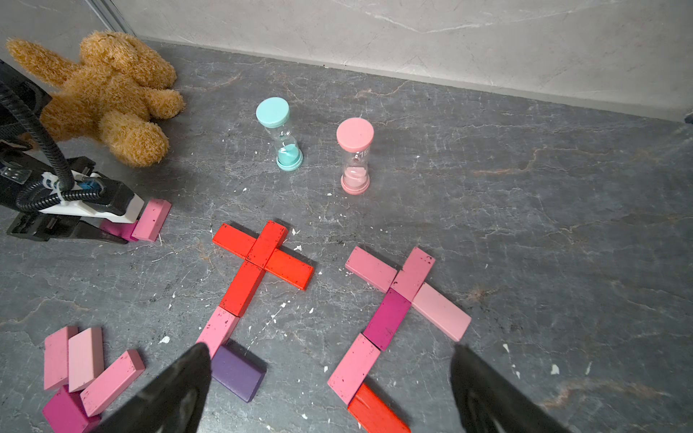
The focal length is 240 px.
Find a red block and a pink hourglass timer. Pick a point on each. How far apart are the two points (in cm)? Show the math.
Red block: at (285, 266), depth ≈ 31.6 cm
Pink hourglass timer: at (354, 131), depth ≈ 28.6 cm
Difference across the image ≈ 17.8 cm
Depth difference = 31.6 - 28.6 = 3.0 cm
Straight-line distance = √(difference across the image² + depth difference²) = √(17.8² + 3.0²) = 18.1 cm
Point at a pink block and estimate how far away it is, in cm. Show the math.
Location: (354, 366)
Edges: (341, 361), (365, 376)
Size in pixels = √((365 - 341)² + (376 - 361)²) = 28 px
Physical size ≈ 2.9 cm
Distance from the camera = focal length · physical size / size in pixels = 240 · 2.9 / 28 = 24.9 cm
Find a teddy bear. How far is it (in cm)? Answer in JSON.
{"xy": [114, 92], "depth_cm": 41.9}
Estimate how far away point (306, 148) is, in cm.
41.1
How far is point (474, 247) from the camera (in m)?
0.315
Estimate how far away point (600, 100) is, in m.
0.404
